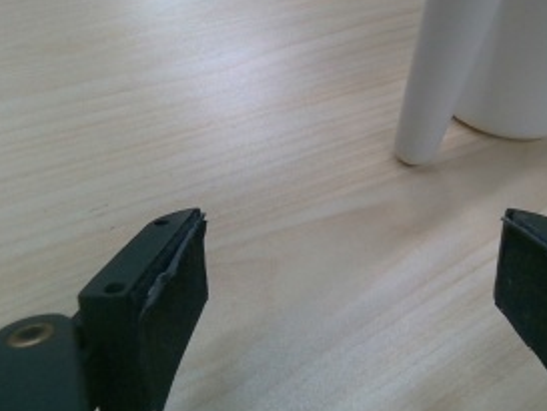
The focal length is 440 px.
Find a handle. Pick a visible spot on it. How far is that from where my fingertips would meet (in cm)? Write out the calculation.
Where the fingertips would meet: pixel (345, 237), depth ≈ 11.4 cm
Handle: pixel (445, 71), depth ≈ 13.9 cm
Ahead = object depth - fingertip depth = 13.9 - 11.4 = 2.5 cm
Right of the fingertips ≈ 3.4 cm
Down from the fingertips ≈ -5.1 cm
Distance = sqrt(ahead^2 + right^2 + down^2) = sqrt(2.5^2 + 3.4^2 + (-5.1)^2) = 6.6 cm
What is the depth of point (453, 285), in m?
0.144
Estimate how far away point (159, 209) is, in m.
0.155
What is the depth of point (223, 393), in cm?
11.9
